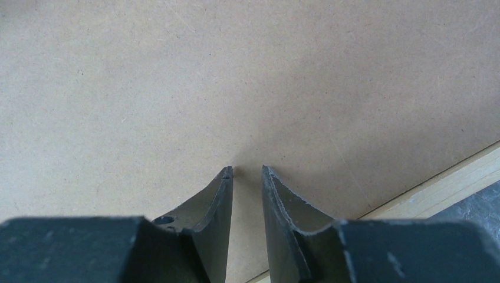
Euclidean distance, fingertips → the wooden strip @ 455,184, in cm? 11.5
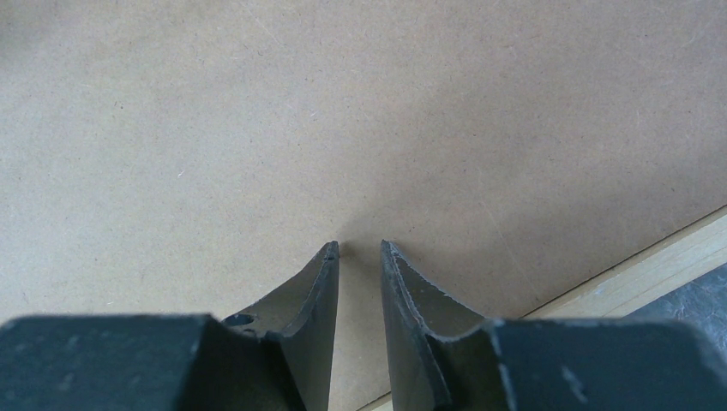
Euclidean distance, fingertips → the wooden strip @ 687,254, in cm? 12.3
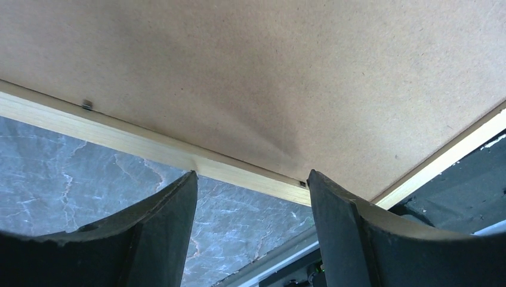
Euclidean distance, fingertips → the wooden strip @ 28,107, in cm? 11.4
